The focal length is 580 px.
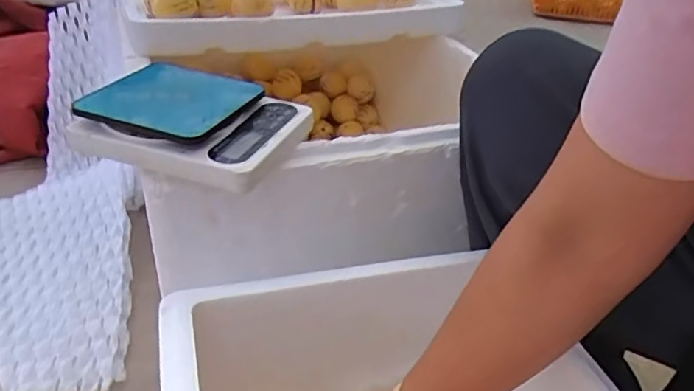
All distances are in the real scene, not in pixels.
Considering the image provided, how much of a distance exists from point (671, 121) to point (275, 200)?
32.4 cm

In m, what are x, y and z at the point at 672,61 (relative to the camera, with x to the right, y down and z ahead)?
(0.143, -0.059, 0.253)

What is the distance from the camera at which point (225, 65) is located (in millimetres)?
922

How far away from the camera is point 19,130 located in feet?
3.309

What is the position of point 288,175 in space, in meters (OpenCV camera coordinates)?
(-0.051, -0.017, 0.498)

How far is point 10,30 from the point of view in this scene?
116.5cm

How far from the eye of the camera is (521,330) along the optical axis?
357 mm

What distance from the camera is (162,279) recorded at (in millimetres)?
520

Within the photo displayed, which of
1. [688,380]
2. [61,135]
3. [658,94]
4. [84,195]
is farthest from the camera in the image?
[61,135]

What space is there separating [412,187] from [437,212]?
5.3cm

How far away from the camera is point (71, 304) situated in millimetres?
737

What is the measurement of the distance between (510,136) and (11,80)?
953mm

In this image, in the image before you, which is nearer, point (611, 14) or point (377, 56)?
point (377, 56)

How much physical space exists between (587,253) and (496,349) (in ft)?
0.274

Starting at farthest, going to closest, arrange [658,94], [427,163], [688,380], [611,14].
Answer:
1. [611,14]
2. [427,163]
3. [688,380]
4. [658,94]

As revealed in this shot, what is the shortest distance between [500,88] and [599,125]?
172mm

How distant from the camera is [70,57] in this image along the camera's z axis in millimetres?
979

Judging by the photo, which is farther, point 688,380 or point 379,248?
point 379,248

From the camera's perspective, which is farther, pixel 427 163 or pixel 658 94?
pixel 427 163

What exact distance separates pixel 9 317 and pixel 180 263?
1.136 feet

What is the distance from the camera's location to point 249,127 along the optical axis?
0.501 metres

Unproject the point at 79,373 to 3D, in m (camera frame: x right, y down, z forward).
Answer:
(-0.299, 0.198, 0.641)

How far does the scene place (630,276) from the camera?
0.335 meters
